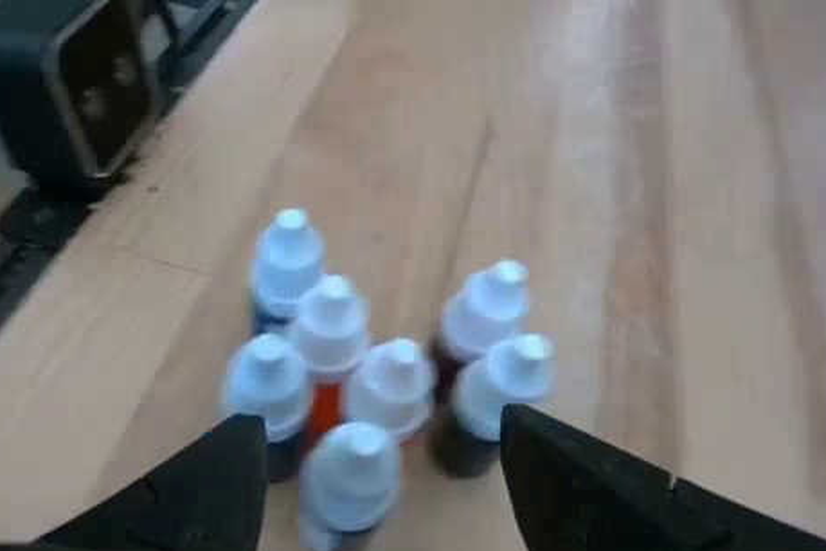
To reach the small white-capped bottle at pixel column 288, row 243, the tiny bottle at pixel column 510, row 379 would have to move horizontally in the image, toward the left.
In image terms, the vertical direction the white cap at pixel column 389, row 386 must move to reach the small white-capped bottle at pixel column 288, row 243 is up.
In image terms, the vertical direction the small white-capped bottle at pixel column 288, row 243 must move to reach the tiny bottle at pixel column 510, row 379 is down.
